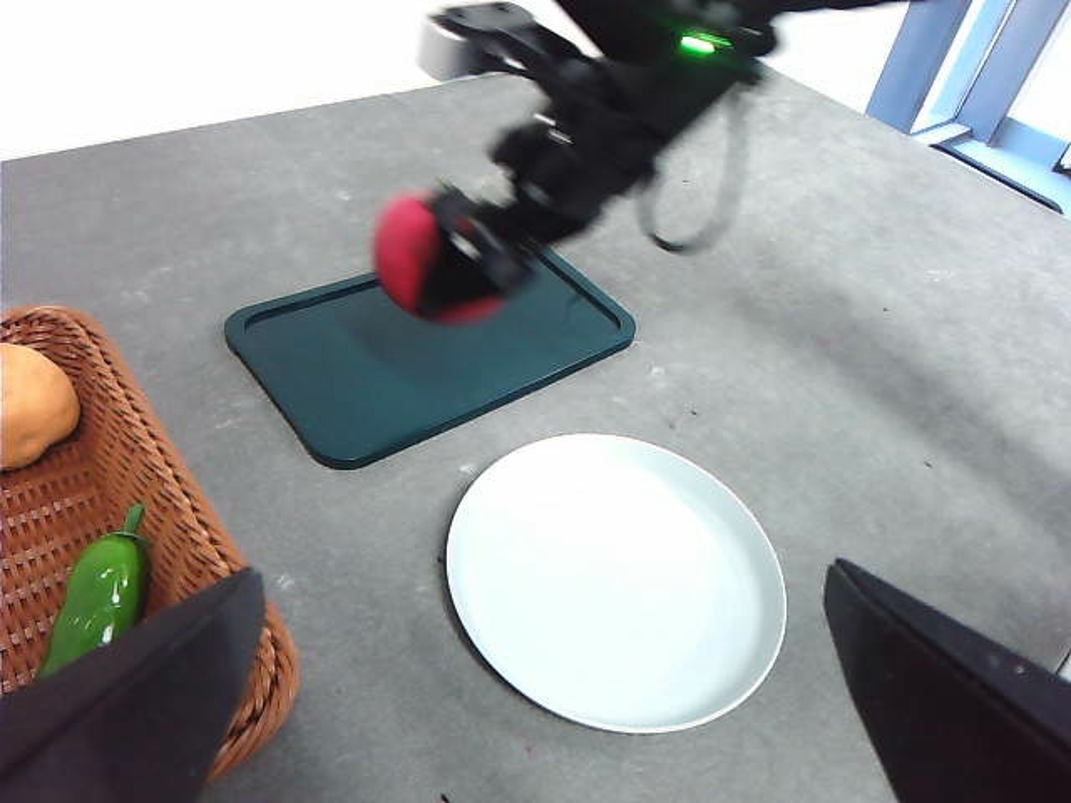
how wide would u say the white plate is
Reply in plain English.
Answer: It's about 18.7 cm across.
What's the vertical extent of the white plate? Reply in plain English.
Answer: Its top is 1.5 cm up.
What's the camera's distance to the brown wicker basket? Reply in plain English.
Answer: 38.9 cm, roughly.
